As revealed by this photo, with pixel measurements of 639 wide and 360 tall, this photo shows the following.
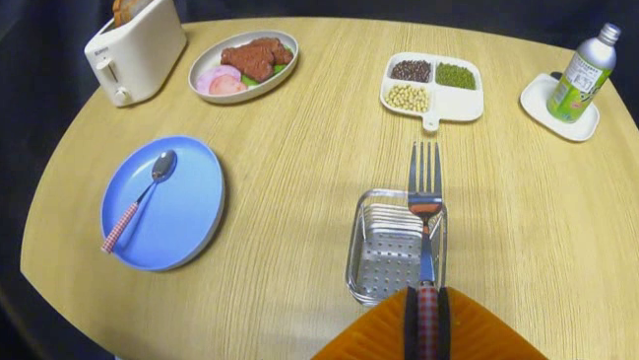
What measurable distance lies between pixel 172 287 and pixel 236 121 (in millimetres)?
274

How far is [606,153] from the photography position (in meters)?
0.319

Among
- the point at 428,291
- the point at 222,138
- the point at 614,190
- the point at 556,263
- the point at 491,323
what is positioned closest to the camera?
the point at 491,323

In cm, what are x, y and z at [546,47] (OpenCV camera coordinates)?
(43.8, -31.3, 47.9)

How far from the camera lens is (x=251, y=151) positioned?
1.403 feet

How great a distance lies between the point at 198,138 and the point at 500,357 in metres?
0.464

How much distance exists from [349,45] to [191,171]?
1.207 ft

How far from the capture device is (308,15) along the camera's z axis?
2.362 ft

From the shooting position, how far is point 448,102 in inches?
16.06

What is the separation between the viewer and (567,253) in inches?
10.32

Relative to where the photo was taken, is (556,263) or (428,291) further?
(556,263)

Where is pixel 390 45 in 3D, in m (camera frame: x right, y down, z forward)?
(0.114, -0.277, 0.527)

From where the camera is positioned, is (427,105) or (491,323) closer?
(491,323)

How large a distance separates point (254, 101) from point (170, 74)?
0.800 feet

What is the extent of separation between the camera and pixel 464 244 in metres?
0.301

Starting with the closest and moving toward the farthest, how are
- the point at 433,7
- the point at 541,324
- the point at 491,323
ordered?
the point at 491,323 < the point at 541,324 < the point at 433,7

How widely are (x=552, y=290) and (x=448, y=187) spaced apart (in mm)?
178

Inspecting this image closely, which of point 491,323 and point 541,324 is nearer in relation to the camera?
point 491,323

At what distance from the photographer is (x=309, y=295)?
0.307m

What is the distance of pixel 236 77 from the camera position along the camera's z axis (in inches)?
19.86

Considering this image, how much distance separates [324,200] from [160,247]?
0.218m

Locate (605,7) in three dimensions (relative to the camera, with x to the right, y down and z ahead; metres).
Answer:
(0.586, -0.448, 0.396)

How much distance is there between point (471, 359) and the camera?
7.8 centimetres
